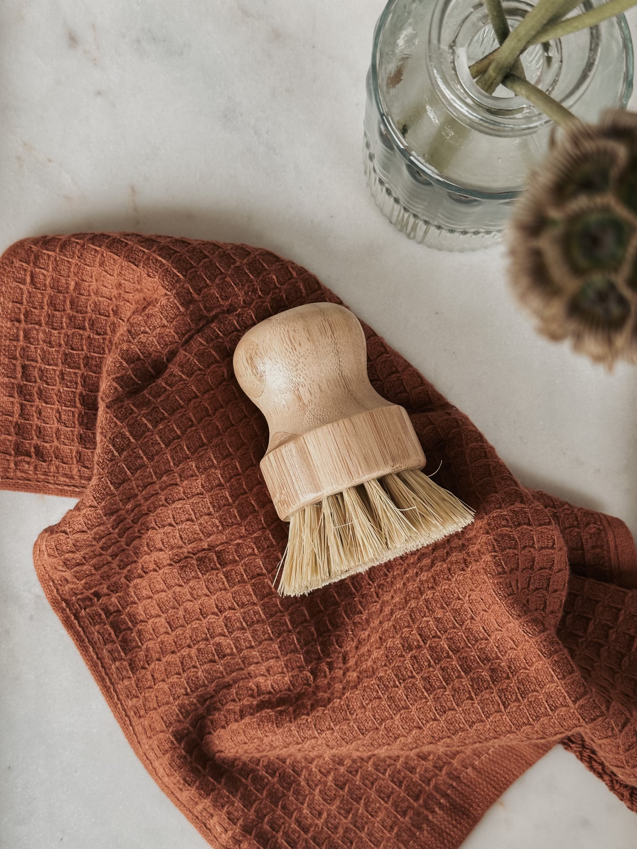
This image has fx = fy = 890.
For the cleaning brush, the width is 52 mm.
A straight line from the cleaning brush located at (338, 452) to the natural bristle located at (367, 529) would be 28 mm long.
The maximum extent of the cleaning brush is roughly 90 mm.
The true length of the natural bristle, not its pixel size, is 62 mm.
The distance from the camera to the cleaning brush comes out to 288 mm.
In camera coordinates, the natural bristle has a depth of 293 mm.
